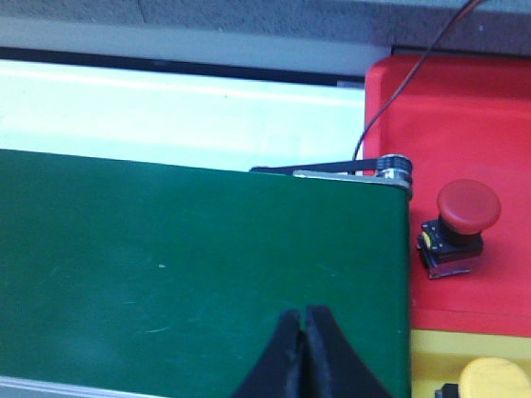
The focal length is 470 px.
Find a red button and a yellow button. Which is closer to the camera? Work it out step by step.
Red button: at (469, 205), depth ~ 28.8 cm
Yellow button: at (499, 397), depth ~ 22.7 cm
Compare the depths: 22.7 < 28.8
Answer: yellow button
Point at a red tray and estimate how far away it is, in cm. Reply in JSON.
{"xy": [518, 126], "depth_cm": 42.6}
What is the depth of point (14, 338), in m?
0.254
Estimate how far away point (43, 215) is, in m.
0.296
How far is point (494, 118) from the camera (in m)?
0.431
